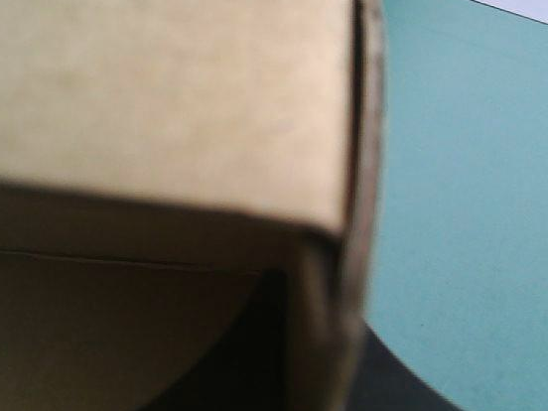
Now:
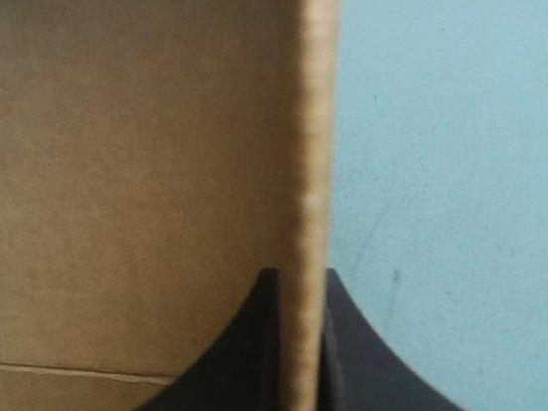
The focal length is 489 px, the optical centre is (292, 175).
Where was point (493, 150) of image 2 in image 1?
out of view
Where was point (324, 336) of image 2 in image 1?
on the gripper
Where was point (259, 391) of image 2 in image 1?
on the gripper
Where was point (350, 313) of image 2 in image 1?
on the gripper
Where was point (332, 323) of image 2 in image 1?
on the gripper
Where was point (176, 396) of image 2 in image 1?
on the gripper
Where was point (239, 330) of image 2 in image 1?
on the gripper
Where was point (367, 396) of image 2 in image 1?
on the gripper
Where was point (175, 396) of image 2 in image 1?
on the gripper
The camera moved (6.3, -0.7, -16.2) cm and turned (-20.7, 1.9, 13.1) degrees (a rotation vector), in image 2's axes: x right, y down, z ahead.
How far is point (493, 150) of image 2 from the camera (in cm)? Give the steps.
Same point in image 1: out of view, so can't triangulate
Estimated depth ≈ 39.6 cm
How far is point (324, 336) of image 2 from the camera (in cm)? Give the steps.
Same point in image 1: it moves with the camera, so can't triangulate
Estimated depth ≈ 8.8 cm
